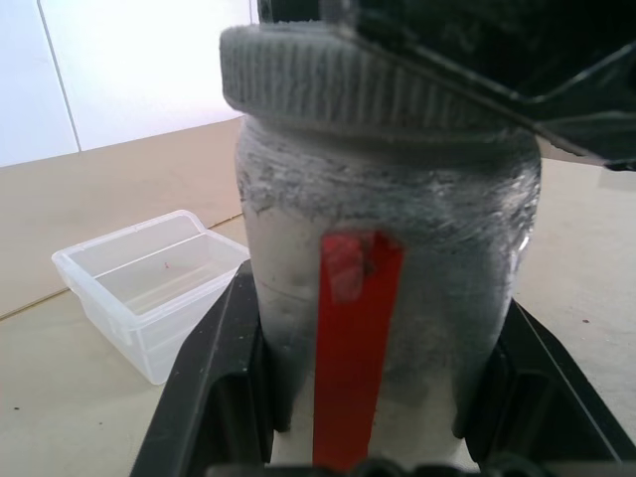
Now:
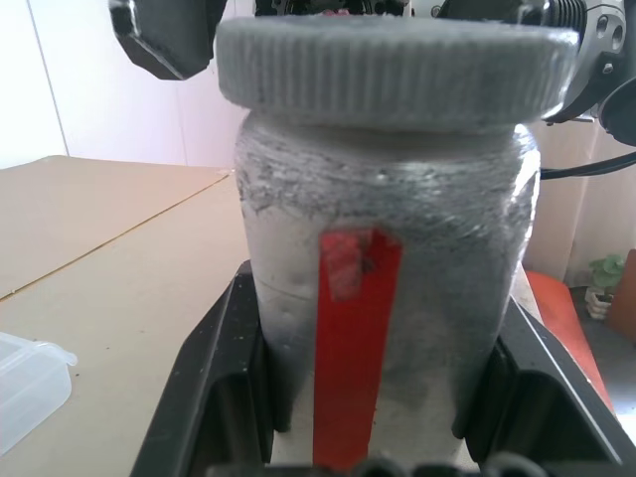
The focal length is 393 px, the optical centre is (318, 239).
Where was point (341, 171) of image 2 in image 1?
moved
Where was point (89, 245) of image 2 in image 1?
hidden
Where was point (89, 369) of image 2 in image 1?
hidden
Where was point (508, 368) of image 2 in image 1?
on the gripper
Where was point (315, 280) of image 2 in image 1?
moved
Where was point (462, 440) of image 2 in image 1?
on the gripper
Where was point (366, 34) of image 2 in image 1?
moved
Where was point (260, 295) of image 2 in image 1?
on the gripper
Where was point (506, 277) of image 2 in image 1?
on the gripper
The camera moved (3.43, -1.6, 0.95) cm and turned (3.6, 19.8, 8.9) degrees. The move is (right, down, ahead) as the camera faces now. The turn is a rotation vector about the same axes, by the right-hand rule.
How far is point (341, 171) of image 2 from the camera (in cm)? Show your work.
Match in image 1: it moved, so can't triangulate
Estimated depth ≈ 5.4 cm
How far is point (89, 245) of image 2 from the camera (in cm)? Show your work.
Match in image 1: hidden, so can't triangulate
Estimated depth ≈ 39.5 cm
